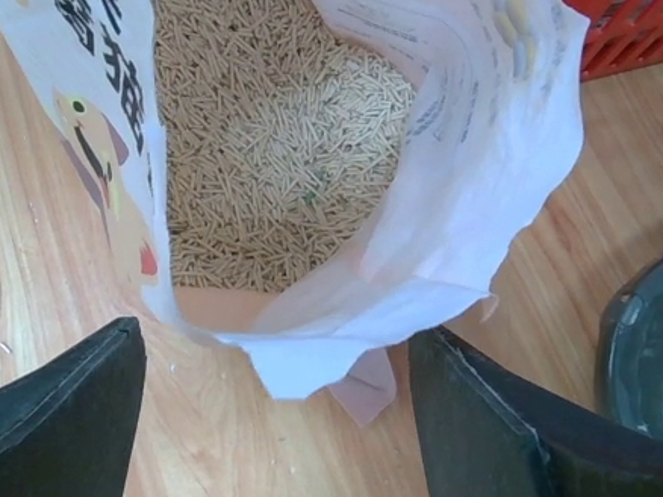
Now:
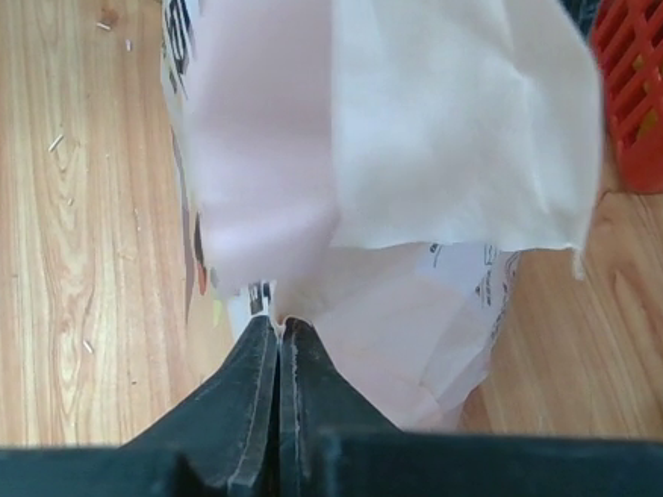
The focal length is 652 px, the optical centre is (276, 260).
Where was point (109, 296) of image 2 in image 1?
[18, 293]
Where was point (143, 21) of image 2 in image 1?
hidden
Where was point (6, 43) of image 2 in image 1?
out of view
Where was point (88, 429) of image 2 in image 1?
hidden
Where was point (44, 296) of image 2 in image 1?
out of view
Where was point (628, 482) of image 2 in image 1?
on the gripper
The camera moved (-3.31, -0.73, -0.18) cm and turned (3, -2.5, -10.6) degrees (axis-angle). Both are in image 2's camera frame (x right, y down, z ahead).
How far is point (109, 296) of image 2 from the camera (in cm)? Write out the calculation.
Same point in image 1: (18, 293)
Lens distortion: small
Without the rotation = (18, 293) rotated by (-3, 2.5, 10.6) degrees = (45, 281)
Disparity in x = 45 - 109 = -64 px
Pixels from centre = 45 - 276 = -231 px
Depth = (focal length * move right - pixels from centre * move ahead) / disparity = (652 * (-3.31) - (-231) * (-0.18)) / (-64) = (-2158.12 - 41.58) / (-64) = -2199.7 / (-64) = 34.4 cm
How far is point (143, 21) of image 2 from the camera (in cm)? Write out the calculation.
Same point in image 1: hidden, so can't triangulate
Depth ~ 38.7 cm
